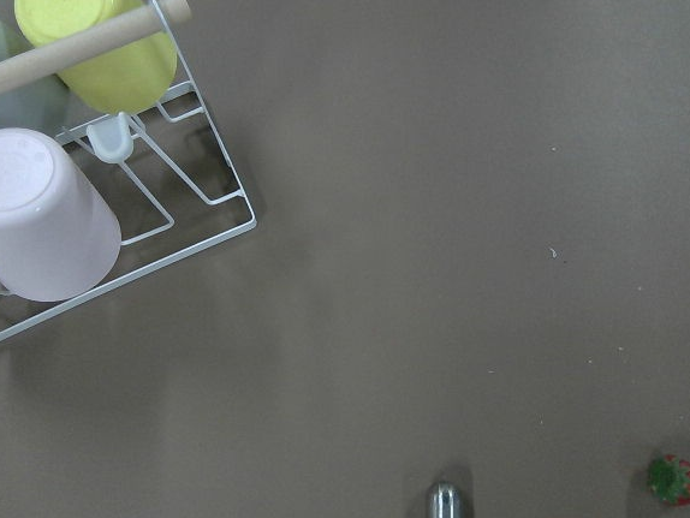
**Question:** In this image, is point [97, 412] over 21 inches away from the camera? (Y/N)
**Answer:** N

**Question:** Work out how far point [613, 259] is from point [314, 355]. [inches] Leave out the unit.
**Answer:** 9.5

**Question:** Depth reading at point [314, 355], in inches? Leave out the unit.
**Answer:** 16.2

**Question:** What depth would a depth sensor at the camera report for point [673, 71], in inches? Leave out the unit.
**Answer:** 18.9

